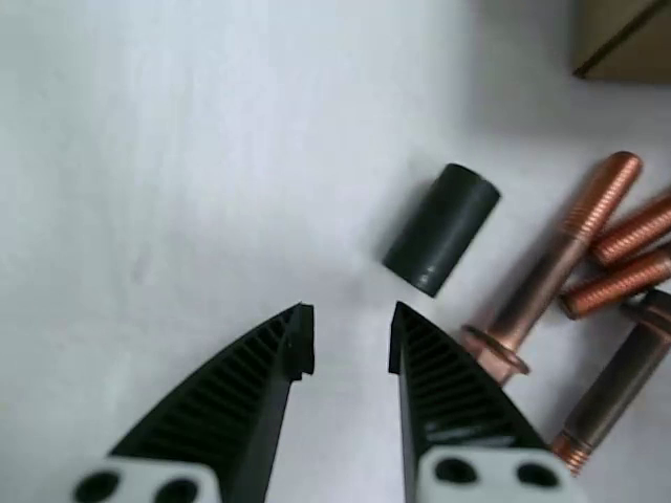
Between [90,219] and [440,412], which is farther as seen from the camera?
[90,219]

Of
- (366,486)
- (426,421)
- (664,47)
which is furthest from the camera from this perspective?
(366,486)

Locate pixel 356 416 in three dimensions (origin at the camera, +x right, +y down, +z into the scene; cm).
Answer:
(0.6, 5.0, 14.3)

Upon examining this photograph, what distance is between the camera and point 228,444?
8.4cm

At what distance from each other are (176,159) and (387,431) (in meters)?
0.107

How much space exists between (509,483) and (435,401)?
2.4 centimetres

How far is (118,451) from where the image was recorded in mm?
81

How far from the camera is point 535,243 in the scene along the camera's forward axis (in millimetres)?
143

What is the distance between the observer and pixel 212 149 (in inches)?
5.92

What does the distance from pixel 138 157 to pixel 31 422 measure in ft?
0.294

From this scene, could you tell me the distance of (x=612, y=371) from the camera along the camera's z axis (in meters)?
0.131

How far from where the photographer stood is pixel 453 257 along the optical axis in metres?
0.130

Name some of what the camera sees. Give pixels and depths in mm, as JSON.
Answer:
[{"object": "bolts", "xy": [547, 275], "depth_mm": 132}, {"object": "sleeve", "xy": [440, 228], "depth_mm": 128}]

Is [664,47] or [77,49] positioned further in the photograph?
[77,49]

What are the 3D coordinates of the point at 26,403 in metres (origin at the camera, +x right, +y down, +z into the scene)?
(-0.097, 0.048, 0.148)

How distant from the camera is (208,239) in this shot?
0.149 m

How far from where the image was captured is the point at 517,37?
147mm

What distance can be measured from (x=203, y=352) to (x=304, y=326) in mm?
42
